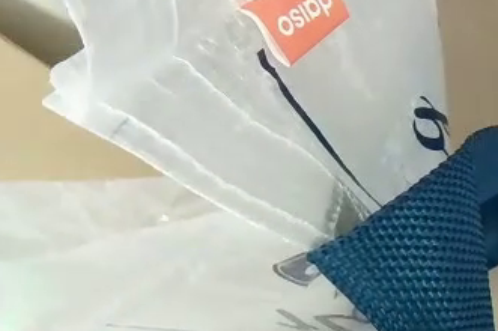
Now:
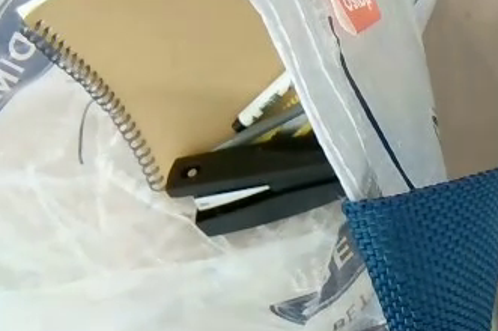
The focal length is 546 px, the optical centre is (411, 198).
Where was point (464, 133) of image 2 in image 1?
[476, 60]
